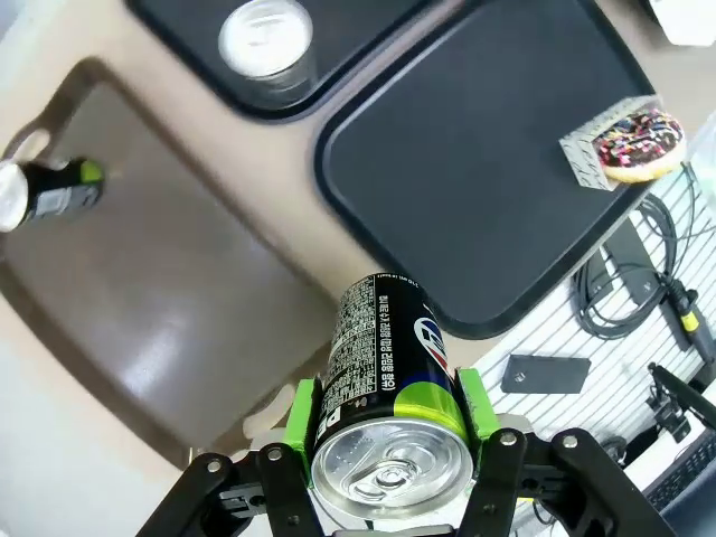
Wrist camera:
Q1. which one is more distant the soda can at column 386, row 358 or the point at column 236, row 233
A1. The point at column 236, row 233

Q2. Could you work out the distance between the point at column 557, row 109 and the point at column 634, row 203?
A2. Around 5.2 inches

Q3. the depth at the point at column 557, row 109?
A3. Around 13.2 inches

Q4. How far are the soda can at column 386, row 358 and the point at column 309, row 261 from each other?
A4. Around 9.5 inches

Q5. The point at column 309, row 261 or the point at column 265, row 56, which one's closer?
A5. The point at column 265, row 56

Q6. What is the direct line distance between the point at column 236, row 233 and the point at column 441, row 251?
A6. Around 7.4 inches

